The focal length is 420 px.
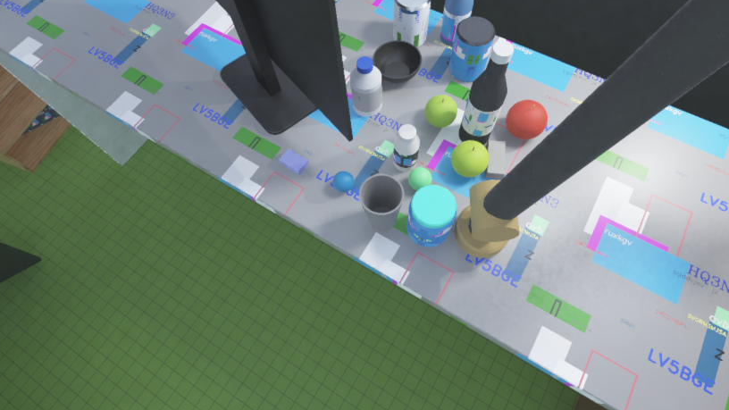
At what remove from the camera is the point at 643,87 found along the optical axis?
1.142 feet

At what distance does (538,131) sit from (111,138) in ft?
4.74

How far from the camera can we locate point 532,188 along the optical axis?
519 millimetres

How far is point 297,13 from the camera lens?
0.55m

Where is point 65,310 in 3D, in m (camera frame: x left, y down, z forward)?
(0.989, 0.350, 1.417)

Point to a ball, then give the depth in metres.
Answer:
(419, 178), 0.750 metres

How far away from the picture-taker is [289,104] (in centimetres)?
86.4

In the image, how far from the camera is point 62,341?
1.38 metres

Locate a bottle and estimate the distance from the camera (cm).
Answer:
[456,9], 83.0 cm

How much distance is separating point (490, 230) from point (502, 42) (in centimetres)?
27.9

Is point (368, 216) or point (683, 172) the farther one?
point (683, 172)

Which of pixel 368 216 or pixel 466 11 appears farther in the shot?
pixel 466 11

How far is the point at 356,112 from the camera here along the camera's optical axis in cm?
86.1

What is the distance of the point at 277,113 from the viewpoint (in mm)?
857

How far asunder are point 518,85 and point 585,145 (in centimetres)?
49.3

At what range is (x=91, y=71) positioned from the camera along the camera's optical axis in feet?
3.07

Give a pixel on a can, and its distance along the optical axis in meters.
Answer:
(411, 13), 0.831 meters

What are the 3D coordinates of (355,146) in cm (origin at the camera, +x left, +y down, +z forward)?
(1.8, -11.4, 82.9)

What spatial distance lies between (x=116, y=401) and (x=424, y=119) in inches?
49.16

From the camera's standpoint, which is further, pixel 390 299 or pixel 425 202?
pixel 390 299
